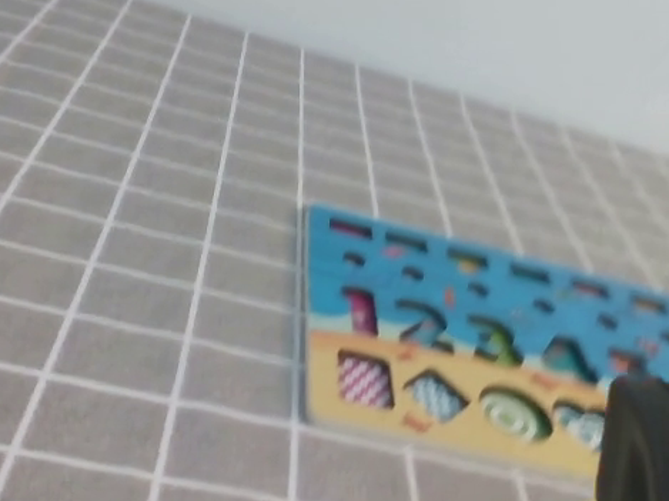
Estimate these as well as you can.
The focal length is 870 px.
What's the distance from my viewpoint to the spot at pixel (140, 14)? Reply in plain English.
The spot at pixel (140, 14) is at a depth of 26.0 in.

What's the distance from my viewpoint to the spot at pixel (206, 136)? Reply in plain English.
The spot at pixel (206, 136) is at a depth of 20.5 in.

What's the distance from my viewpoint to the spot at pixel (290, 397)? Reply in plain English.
The spot at pixel (290, 397) is at a depth of 13.6 in.

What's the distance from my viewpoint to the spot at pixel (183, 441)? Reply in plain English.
The spot at pixel (183, 441) is at a depth of 12.1 in.

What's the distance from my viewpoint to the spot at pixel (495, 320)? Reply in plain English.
The spot at pixel (495, 320) is at a depth of 17.5 in.

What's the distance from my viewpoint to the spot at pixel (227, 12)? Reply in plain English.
The spot at pixel (227, 12) is at a depth of 27.3 in.

